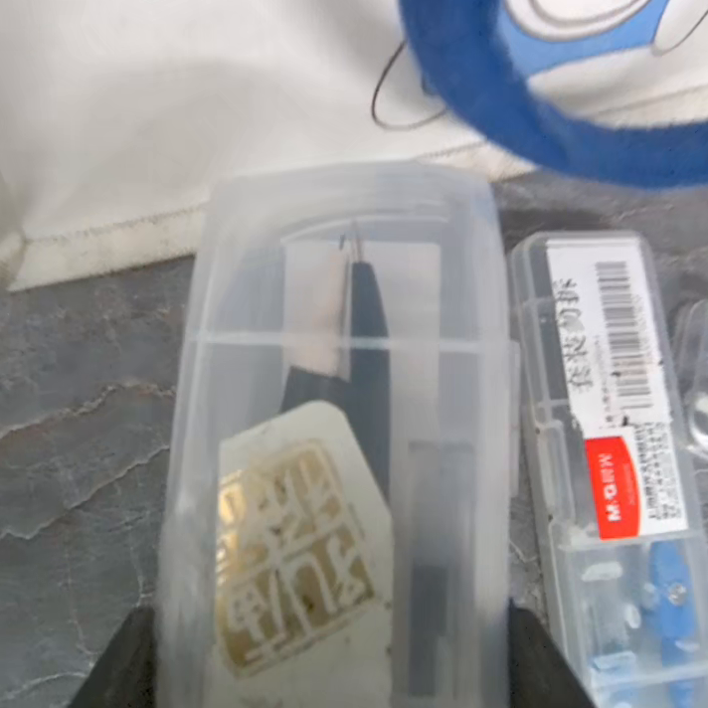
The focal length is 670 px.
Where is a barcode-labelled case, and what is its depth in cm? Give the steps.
Pixel: (614, 491)
Opposite edges: (535, 505), (691, 477)
Size in pixels = √((691 - 535)² + (505 - 477)²) = 158 px
Actual size ≈ 4.3 cm
Distance from the camera = focal length · actual size / size in pixels = 670 · 4.3 / 158 = 18.2 cm
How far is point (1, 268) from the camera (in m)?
0.17
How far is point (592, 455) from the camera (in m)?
0.18
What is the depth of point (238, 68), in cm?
14.6
